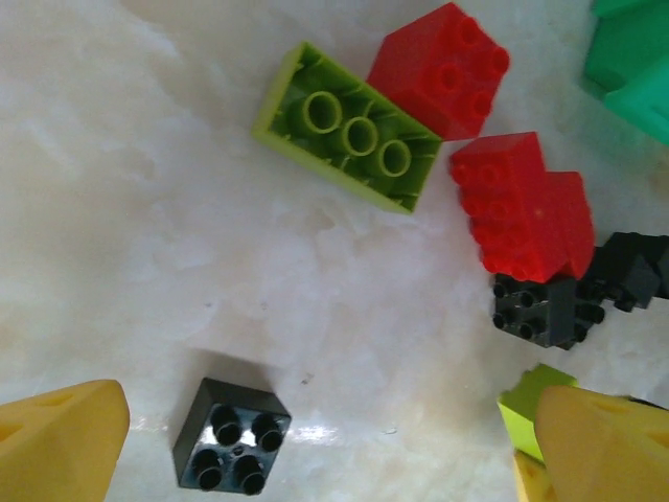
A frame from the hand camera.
(1) How far forward must the end effector still travel before its fingertips come level with the red plastic brick at (x=440, y=67) in millimeters? Number only.
Solution: 72
(2) How far forward must the end effector still travel before its fingertips come level with the red lego at (x=575, y=217) in millimeters? Number only.
Solution: 104
(3) How far forward must the end effector still travel before its fingertips come level with the lime green lego at (x=516, y=403) in millimeters? Number only.
Solution: 69
(4) Distance and direction, both horizontal and vertical, from the gripper's aim to the red lego at (x=575, y=217) in millimeters?
Solution: right 110 / up 6
(5) what in-plane offset gets the end effector aligned with the red plastic brick at (x=440, y=67) in the wrist cam view
Use millimeters.
Solution: right 34 / up 68
(6) Is the lime green lego at (x=516, y=403) to the gripper's left or to its right?
Solution: right
